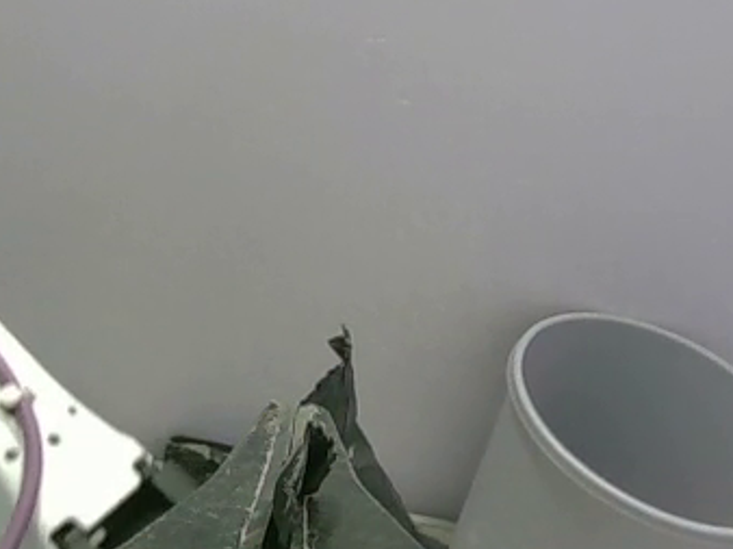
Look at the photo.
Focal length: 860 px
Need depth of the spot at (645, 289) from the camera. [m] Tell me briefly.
The spot at (645, 289) appears at a camera distance of 0.770m.
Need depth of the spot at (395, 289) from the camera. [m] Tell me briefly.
The spot at (395, 289) appears at a camera distance of 0.776m.
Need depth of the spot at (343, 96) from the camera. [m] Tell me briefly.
The spot at (343, 96) appears at a camera distance of 0.680m.
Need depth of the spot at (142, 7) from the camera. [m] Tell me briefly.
The spot at (142, 7) appears at a camera distance of 0.646m.
